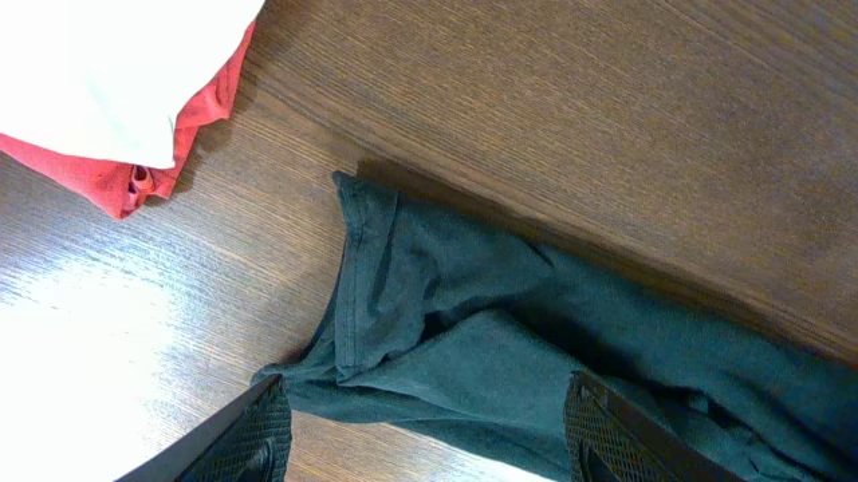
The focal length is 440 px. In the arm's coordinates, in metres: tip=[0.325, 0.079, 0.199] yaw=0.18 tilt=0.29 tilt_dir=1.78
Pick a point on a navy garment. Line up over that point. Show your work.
Navy garment: pixel (472, 313)
Where the gripper would land: (431, 245)
Gap right in the picture: about 0.028 m
Gap up in the picture: about -0.047 m
Picture right, in the arm's axes = (cos(yaw), sin(yaw)) = (cos(0.18), sin(0.18)) = (0.984, 0.179)
Picture up, in the arm's axes = (-sin(yaw), cos(yaw)) = (-0.179, 0.984)
Move = gap right * picture right + gap up * picture up = 0.028 * (0.984, 0.179) + (-0.047) * (-0.179, 0.984) = (0.036, -0.041) m
New position = tip + move = (0.325, 0.079) + (0.036, -0.041) = (0.361, 0.038) m
Length of the move = sqrt(0.036^2 + (-0.041)^2) = 0.055 m
Lined up to begin with (within 0.02 m)? 0.055 >= 0.02, so no
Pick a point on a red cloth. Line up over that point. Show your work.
Red cloth: pixel (117, 185)
Where the gripper would land: (431, 245)
Gap right in the picture: about -0.193 m
Gap up in the picture: about 0.038 m
Picture right, in the arm's axes = (cos(yaw), sin(yaw)) = (cos(0.18), sin(0.18)) = (0.984, 0.179)
Picture up, in the arm's axes = (-sin(yaw), cos(yaw)) = (-0.179, 0.984)
Move = gap right * picture right + gap up * picture up = -0.193 * (0.984, 0.179) + 0.038 * (-0.179, 0.984) = (-0.197, 0.003) m
New position = tip + move = (0.325, 0.079) + (-0.197, 0.003) = (0.128, 0.082) m
Length of the move = sqrt((-0.197)^2 + 0.003^2) = 0.197 m
Lined up to begin with (within 0.02 m)? 0.197 >= 0.02, so no
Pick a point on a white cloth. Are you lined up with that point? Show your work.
White cloth: pixel (109, 60)
Where the gripper would land: (431, 245)
Gap right in the picture: about -0.176 m
Gap up in the picture: about 0.106 m
Picture right, in the arm's axes = (cos(yaw), sin(yaw)) = (cos(0.18), sin(0.18)) = (0.984, 0.179)
Picture up, in the arm's axes = (-sin(yaw), cos(yaw)) = (-0.179, 0.984)
Move = gap right * picture right + gap up * picture up = -0.176 * (0.984, 0.179) + 0.106 * (-0.179, 0.984) = (-0.192, 0.073) m
New position = tip + move = (0.325, 0.079) + (-0.192, 0.073) = (0.133, 0.152) m
Length of the move = sqrt((-0.192)^2 + 0.073^2) = 0.205 m
Lined up (within 0.02 m)? 0.205 >= 0.02, so no
